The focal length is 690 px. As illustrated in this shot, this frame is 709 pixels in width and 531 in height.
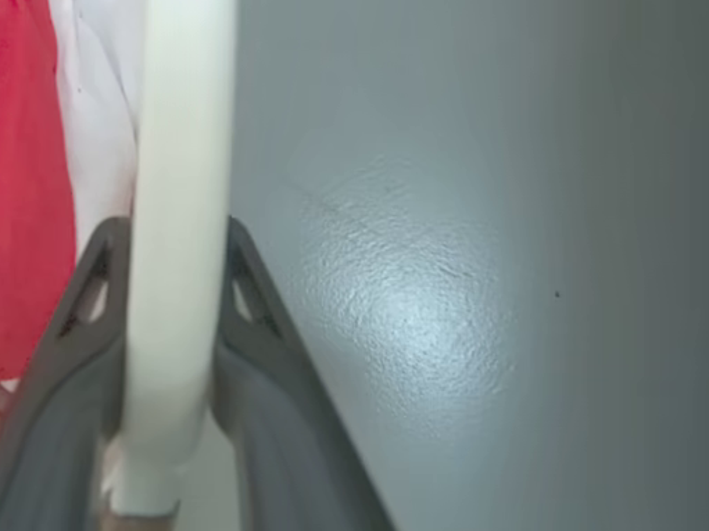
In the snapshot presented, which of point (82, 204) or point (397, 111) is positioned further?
point (397, 111)

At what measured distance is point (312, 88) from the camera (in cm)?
22.2

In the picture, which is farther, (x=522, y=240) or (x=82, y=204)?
(x=522, y=240)

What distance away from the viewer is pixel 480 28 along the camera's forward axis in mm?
228

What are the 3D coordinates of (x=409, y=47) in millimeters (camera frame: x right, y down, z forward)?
(18, -69, 225)

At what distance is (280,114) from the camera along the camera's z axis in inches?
8.69

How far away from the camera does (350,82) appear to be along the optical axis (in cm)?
22.3

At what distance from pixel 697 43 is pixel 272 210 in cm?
13.7

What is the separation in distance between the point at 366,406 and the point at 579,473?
63 mm

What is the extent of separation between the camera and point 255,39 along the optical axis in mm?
217

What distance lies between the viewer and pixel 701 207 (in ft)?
0.777

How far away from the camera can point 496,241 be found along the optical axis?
0.231 metres

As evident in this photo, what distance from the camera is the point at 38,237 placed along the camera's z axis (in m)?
0.153

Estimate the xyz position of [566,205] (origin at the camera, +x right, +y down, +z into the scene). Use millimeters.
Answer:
(62, -19, 233)

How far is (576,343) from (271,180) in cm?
10.2

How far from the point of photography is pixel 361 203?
0.226 m

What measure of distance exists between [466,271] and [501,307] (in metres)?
0.015

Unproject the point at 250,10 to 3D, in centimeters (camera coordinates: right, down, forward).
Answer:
(-3.1, -8.2, 21.5)

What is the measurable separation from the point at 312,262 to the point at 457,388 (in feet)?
0.187

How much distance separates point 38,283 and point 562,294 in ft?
0.512

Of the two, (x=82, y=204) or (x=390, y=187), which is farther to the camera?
(x=390, y=187)
